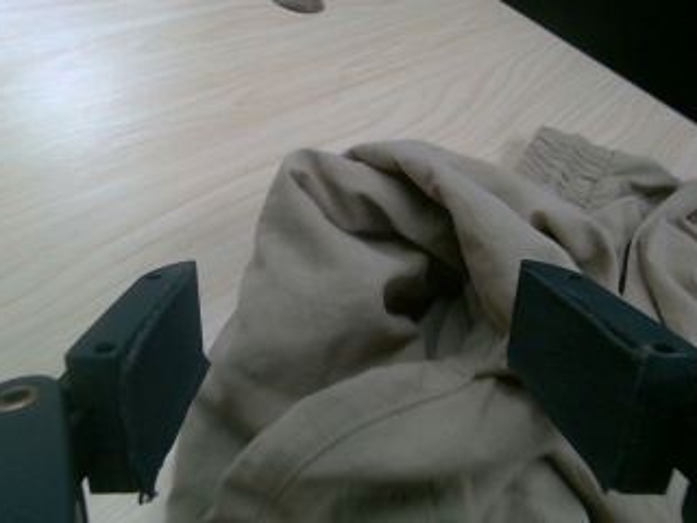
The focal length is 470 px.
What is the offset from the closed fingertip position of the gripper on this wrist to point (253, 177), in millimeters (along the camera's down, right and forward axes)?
(-52, -51, 136)

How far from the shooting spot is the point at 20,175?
0.675ft

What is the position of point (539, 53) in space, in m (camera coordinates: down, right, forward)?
(-0.198, 0.180, 0.464)

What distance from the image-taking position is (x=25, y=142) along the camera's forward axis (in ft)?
0.71

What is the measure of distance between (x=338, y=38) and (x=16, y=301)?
0.30 meters

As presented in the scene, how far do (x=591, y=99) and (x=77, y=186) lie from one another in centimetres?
42.3

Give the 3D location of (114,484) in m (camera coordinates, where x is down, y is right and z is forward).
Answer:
(0.033, -0.035, 0.067)

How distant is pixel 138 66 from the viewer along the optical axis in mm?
278

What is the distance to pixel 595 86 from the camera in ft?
1.50

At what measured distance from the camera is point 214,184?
0.24 meters

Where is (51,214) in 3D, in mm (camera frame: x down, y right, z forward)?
(-21, -132, 199)

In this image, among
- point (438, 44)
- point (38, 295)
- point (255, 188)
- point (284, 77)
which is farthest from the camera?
point (438, 44)

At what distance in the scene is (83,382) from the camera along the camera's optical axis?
64mm

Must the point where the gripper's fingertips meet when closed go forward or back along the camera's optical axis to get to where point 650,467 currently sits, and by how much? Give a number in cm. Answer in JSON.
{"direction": "back", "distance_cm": 4.1}

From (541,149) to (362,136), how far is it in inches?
4.75

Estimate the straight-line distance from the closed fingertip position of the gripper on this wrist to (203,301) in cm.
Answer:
10.4

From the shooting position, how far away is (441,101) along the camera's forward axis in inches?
14.05

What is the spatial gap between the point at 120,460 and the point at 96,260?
148 millimetres

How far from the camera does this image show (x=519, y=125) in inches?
14.51

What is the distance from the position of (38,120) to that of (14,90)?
0.03 metres

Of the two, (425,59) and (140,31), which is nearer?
(140,31)

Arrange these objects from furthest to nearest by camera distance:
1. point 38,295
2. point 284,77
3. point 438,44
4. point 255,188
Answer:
point 438,44
point 284,77
point 255,188
point 38,295

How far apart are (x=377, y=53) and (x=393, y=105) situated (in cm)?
6.9

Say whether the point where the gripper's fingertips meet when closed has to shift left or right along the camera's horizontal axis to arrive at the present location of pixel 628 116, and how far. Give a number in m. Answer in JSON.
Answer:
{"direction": "right", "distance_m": 0.245}

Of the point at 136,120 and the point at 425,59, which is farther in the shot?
the point at 425,59

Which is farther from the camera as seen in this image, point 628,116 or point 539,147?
point 628,116

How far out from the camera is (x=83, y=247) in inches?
7.63
